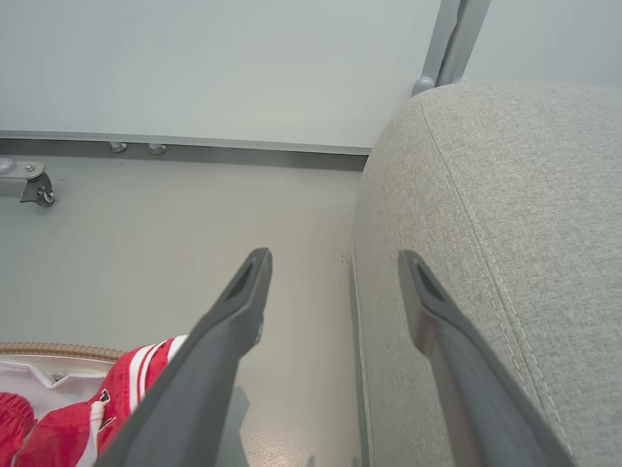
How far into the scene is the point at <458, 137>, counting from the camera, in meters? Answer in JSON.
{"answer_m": 0.26}
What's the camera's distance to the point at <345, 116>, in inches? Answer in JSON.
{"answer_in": 25}
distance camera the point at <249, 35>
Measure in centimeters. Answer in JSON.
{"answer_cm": 53}
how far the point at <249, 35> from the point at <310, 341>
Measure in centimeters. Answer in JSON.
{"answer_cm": 51}
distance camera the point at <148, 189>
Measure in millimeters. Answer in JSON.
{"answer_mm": 686}
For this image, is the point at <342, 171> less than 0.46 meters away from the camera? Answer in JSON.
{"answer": false}
